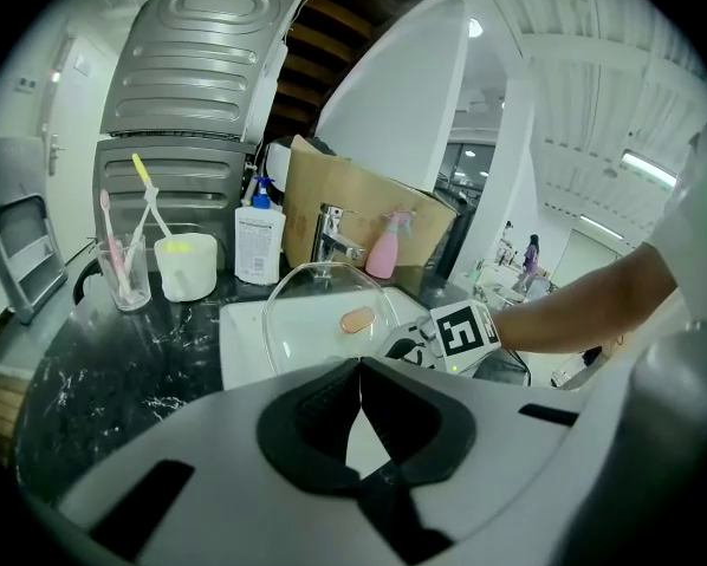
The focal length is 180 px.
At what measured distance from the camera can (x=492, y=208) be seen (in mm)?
1194

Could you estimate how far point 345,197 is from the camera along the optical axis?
416 mm

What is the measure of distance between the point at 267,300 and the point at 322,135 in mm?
2232

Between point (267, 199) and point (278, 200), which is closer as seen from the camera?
point (267, 199)

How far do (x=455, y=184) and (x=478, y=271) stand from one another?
4.98 meters

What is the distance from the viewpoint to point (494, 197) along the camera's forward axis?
1.16 meters

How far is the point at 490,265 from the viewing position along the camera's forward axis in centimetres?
107.2

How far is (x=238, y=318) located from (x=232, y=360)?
0.302 ft

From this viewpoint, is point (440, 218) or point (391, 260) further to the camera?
point (440, 218)

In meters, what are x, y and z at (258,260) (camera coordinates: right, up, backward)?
(-0.179, 0.041, -0.312)

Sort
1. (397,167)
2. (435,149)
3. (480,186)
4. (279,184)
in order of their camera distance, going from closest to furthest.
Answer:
(435,149), (397,167), (279,184), (480,186)

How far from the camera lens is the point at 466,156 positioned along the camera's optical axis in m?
4.03

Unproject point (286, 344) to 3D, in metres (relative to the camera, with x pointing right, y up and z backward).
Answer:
(-0.113, -0.105, -0.287)

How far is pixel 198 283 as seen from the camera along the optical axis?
23.0 centimetres

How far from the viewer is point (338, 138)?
1.42 meters

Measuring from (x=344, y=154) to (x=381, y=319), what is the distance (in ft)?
5.06

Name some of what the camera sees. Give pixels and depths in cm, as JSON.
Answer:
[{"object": "lid", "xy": [328, 318], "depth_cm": 35.0}]

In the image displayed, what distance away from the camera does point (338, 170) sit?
404 millimetres
